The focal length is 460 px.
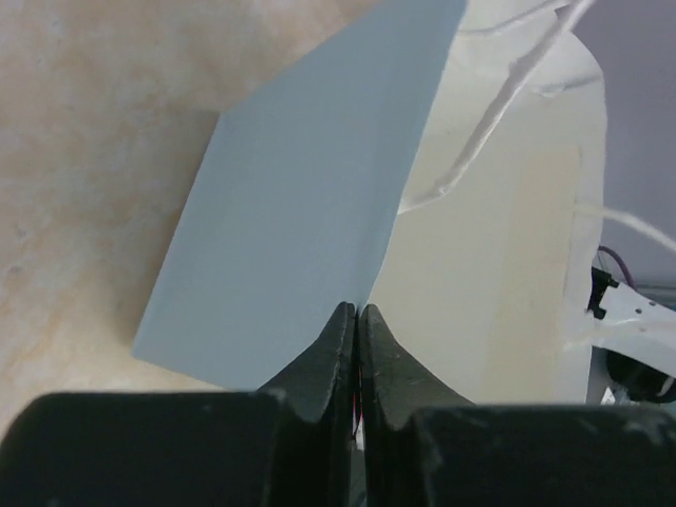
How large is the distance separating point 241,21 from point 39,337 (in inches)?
11.70

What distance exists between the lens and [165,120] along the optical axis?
364 millimetres

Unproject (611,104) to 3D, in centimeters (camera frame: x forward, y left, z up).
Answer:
(65.8, -40.7, 22.3)

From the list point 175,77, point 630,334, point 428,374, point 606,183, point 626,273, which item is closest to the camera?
point 428,374

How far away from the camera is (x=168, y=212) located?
1.205 ft

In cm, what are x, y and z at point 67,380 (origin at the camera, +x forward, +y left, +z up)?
(32.9, 19.1, -9.0)

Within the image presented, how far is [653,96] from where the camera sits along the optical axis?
0.614 meters

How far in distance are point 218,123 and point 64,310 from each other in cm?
17.7

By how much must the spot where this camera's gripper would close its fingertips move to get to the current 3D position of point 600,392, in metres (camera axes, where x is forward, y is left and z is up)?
(0.681, -0.487, -0.241)

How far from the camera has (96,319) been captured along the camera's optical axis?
33.9cm

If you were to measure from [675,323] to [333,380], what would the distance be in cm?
50.8

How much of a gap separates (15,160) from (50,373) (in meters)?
0.146

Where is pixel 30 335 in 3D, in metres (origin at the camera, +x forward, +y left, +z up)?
(0.315, 0.208, -0.055)

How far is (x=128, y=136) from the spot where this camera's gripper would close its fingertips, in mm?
279

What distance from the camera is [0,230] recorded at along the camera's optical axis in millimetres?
304

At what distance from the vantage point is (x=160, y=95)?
0.361m

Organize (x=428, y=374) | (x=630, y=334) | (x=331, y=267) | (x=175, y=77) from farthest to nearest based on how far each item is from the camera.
1. (x=630, y=334)
2. (x=175, y=77)
3. (x=331, y=267)
4. (x=428, y=374)

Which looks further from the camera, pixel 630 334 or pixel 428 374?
pixel 630 334

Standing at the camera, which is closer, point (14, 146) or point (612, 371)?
point (14, 146)

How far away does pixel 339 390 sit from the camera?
0.257 ft

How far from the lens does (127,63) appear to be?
0.346 meters

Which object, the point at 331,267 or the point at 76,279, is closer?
the point at 331,267

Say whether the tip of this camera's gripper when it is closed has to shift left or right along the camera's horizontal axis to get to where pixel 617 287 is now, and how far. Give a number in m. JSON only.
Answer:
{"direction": "right", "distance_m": 0.299}

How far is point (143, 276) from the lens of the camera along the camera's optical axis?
1.174 ft

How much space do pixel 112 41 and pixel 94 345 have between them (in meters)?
0.224

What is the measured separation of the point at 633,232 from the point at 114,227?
0.804 m

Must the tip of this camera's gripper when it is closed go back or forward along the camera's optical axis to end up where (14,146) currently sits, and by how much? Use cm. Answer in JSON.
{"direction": "forward", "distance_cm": 15.8}
